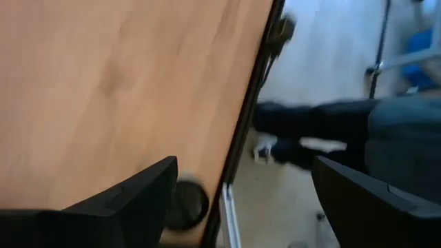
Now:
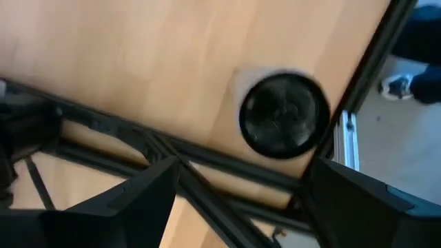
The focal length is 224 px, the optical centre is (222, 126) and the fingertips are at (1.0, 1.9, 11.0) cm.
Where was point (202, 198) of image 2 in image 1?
out of view
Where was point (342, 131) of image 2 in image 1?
[224, 201]
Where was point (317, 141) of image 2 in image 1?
[206, 213]
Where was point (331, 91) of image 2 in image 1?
[210, 178]
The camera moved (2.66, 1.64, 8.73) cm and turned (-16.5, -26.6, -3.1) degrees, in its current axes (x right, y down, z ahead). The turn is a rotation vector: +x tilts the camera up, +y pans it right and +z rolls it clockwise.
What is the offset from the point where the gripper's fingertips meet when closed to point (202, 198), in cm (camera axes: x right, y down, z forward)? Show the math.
In image 1: out of view, so can't triangulate
Depth by eye ≈ 21.2 cm
Right of the camera = (x - centre x) × depth / focal length = (202 - 222) × 21.2 / 224 = -1.9 cm
Down from the camera = (y - centre y) × depth / focal length = (198 - 126) × 21.2 / 224 = 6.8 cm
Offset = (right, down, depth) - fingertips = (-1.9, 6.8, 21.2) - (1.0, 1.9, 11.0) = (-2.9, 4.9, 10.2) cm
Between the fingers? no
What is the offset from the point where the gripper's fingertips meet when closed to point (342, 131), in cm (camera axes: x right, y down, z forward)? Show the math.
In image 1: (224, 201)
Lens distortion: small, but there's too little parallax to triangulate reliably
Depth by eye ≈ 28.7 cm
Right of the camera ≈ 15.6 cm
Down from the camera ≈ 0.7 cm
Offset = (right, down, depth) - fingertips = (15.6, 0.7, 28.7) - (1.0, 1.9, 11.0) = (14.6, -1.2, 17.7) cm
Between the fingers? no
